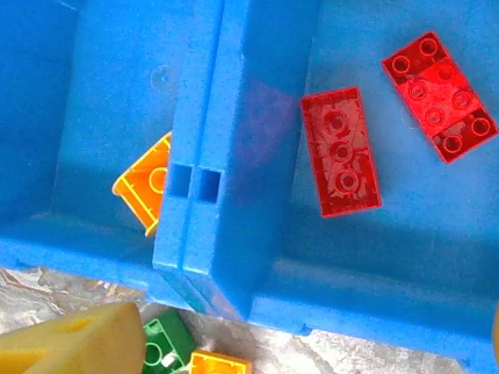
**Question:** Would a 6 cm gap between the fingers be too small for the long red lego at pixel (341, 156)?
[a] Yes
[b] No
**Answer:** b

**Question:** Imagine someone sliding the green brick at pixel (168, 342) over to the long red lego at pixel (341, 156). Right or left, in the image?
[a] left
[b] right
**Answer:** b

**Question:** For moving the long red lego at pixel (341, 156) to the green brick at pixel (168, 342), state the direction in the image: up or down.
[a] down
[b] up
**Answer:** a

